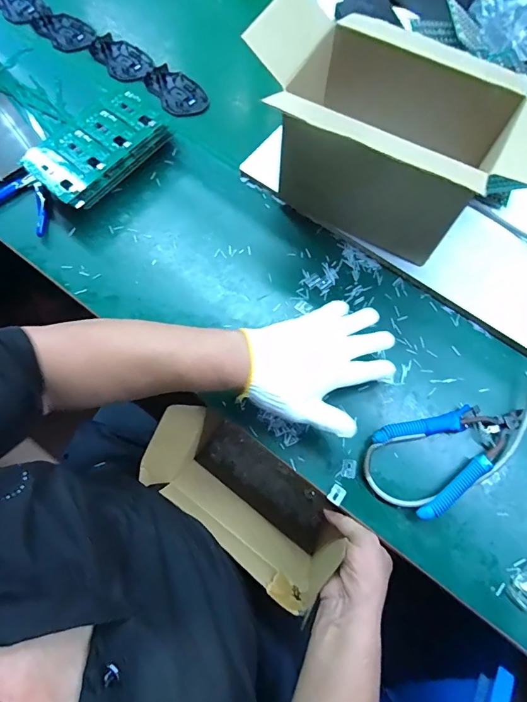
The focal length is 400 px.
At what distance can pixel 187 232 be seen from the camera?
0.580 metres

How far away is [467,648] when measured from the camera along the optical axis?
22.59 inches

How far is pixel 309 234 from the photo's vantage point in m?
0.582

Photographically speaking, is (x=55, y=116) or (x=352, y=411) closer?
(x=352, y=411)

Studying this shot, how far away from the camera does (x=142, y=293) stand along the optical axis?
1.796ft

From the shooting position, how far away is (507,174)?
15.30 inches

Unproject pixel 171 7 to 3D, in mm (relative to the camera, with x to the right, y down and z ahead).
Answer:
(-207, -776, 913)

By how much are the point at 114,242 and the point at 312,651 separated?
551mm

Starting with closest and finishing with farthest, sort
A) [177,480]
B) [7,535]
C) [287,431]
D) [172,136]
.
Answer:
[7,535]
[287,431]
[177,480]
[172,136]

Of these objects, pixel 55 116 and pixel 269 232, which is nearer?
pixel 269 232

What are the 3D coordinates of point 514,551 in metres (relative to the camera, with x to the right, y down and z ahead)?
(0.279, 0.223, 0.450)

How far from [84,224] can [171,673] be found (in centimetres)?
54.0

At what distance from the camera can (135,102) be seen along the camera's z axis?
57.4cm

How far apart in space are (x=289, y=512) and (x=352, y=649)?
0.809 ft

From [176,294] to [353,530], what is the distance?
1.199 feet

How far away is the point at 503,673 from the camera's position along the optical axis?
0.463 meters

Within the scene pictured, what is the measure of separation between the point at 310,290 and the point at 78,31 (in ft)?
2.098

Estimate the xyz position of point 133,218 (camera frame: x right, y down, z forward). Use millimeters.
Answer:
(-189, -192, 588)

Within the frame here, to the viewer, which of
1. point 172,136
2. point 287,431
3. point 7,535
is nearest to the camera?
point 7,535

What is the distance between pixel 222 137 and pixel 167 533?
1.069 metres

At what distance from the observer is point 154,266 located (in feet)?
1.841

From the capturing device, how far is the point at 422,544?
450mm

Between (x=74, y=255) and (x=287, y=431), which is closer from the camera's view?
(x=287, y=431)
